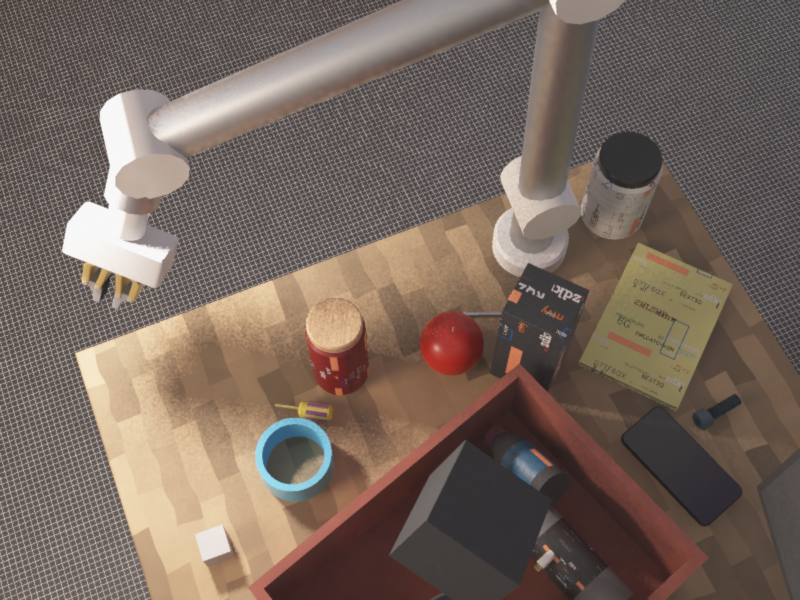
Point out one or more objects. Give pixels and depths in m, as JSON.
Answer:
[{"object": "box", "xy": [472, 527], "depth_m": 1.054}, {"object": "screwdriver", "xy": [312, 410], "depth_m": 1.313}]

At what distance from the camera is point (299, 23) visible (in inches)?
107.05

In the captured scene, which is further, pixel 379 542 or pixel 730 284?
pixel 730 284

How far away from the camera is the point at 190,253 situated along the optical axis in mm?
2423

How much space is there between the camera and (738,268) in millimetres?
2398

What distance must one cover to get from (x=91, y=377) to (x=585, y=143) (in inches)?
60.90

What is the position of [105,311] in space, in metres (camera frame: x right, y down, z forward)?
(-0.667, 0.026, 2.359)

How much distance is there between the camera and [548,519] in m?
1.209

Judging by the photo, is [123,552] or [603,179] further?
[123,552]

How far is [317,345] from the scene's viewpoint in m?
1.215

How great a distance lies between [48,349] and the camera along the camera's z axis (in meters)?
2.319

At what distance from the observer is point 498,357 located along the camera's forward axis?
129.7cm

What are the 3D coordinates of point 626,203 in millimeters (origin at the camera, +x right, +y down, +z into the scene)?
(293, -125, 1349)

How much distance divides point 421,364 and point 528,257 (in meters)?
0.203

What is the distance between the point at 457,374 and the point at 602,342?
199 millimetres

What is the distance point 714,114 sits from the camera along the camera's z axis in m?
2.586

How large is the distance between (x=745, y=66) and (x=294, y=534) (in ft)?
6.314

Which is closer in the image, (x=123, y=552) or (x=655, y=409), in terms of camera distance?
(x=655, y=409)
